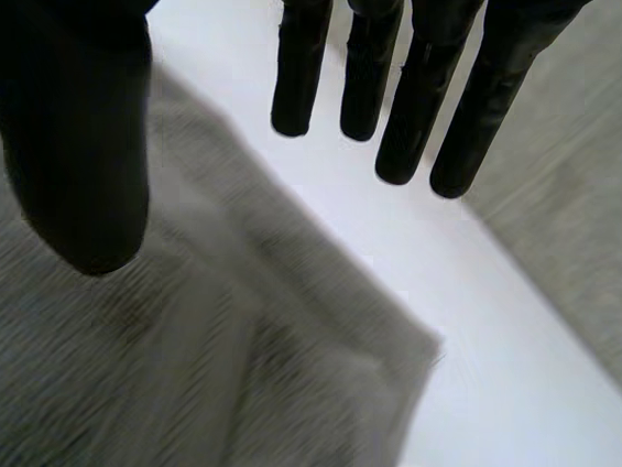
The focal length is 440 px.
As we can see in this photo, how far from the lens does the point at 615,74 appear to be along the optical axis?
0.482 meters

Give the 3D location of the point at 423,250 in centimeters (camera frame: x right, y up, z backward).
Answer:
(9.6, -1.5, -37.5)

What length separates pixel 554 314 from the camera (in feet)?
1.659

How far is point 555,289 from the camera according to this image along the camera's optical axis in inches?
20.15

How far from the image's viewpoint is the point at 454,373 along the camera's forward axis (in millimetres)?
272

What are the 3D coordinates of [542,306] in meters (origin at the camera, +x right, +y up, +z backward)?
(0.260, -0.082, -0.492)

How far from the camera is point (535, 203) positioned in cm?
53.1

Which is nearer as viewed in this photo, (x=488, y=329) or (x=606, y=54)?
(x=488, y=329)

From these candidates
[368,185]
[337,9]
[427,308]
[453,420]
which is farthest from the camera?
[337,9]

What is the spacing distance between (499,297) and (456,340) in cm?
14.1

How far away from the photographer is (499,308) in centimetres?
39.7

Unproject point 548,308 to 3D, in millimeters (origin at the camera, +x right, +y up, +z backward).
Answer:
(275, -87, -506)

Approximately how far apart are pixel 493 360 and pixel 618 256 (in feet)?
0.856

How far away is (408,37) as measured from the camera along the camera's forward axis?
26.15 inches

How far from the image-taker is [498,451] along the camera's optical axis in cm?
24.5

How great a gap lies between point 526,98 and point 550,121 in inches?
1.73

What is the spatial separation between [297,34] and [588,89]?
49.0 cm

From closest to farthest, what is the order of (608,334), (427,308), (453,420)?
(453,420) < (427,308) < (608,334)

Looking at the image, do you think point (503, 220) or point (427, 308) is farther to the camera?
point (503, 220)

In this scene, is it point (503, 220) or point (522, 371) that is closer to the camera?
point (522, 371)

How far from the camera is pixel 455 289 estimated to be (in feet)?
1.191

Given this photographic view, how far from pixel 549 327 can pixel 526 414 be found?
19.5cm
